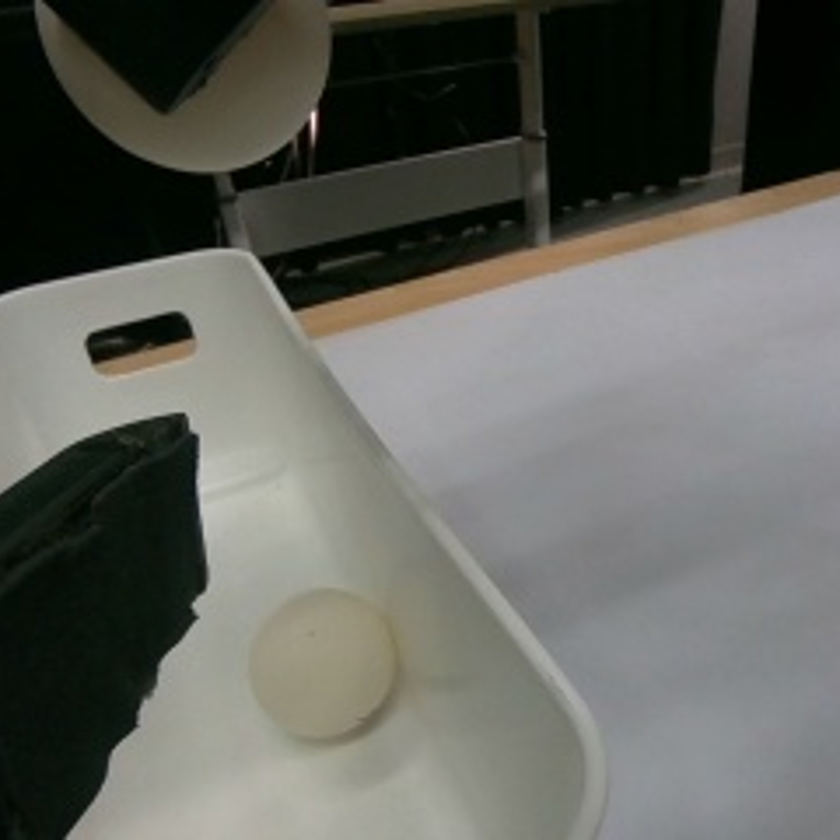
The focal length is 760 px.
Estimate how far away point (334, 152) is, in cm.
198.2
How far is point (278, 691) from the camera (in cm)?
20.7
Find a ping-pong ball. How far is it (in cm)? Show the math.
Position in the image: (323, 659)
Edges: (271, 715), (377, 609)
Span in the image = √((377 − 271)² + (715 − 609)²) = 150 px
Actual span ≈ 4.0 cm
Depth = focal length × actual span / span in the image = 760 × 4.0 / 150 = 20.3 cm
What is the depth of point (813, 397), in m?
0.356
